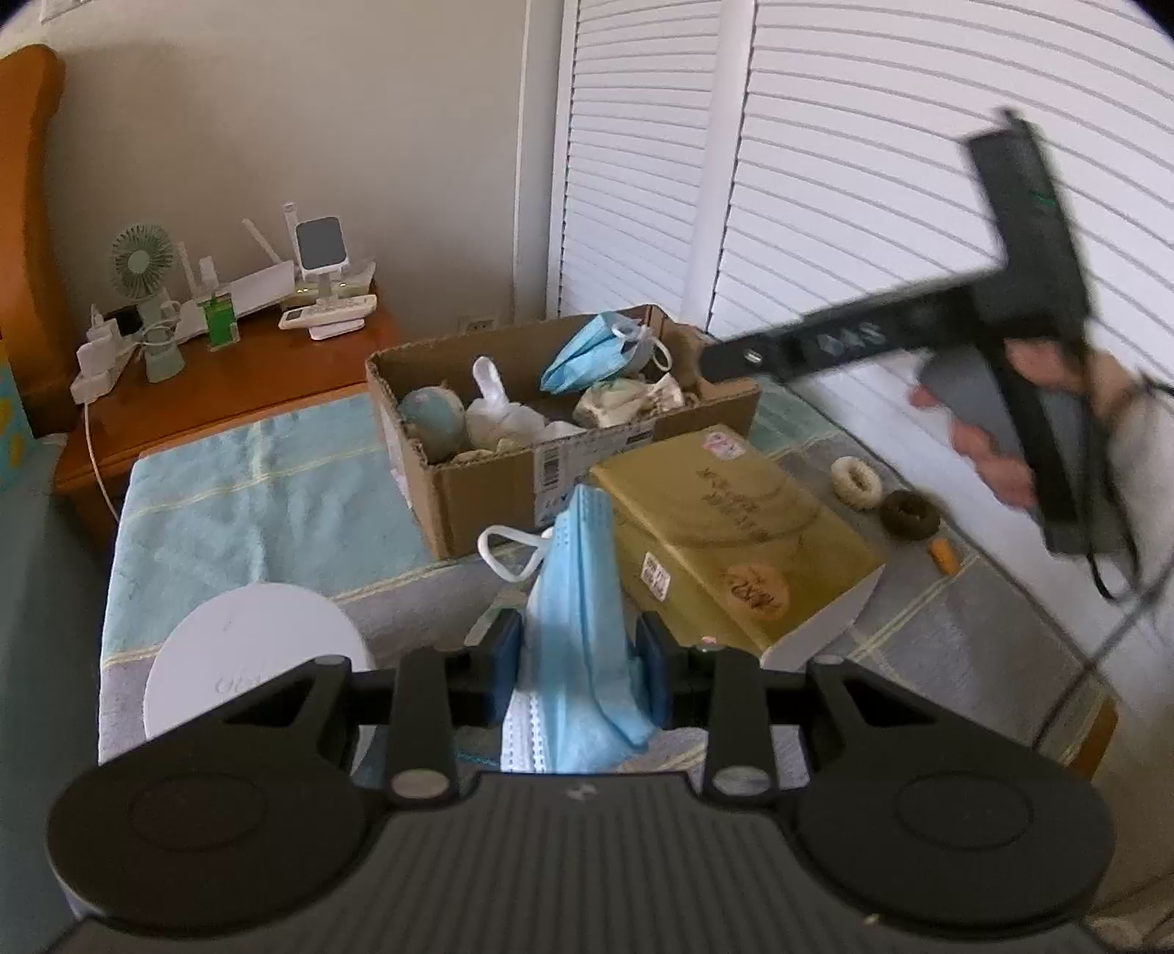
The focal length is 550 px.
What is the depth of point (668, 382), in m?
0.375
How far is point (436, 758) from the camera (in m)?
0.065
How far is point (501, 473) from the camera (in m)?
0.275
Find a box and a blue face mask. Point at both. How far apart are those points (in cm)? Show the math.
Box: at (519, 488), depth ≈ 28.8 cm
Blue face mask: at (609, 346), depth ≈ 35.8 cm
Difference in the image plane ≈ 10.9 cm
Depth difference = 35.8 - 28.8 = 7.0 cm
Total distance = √(difference in the image plane² + depth difference²) = √(10.9² + 7.0²) = 13.0 cm
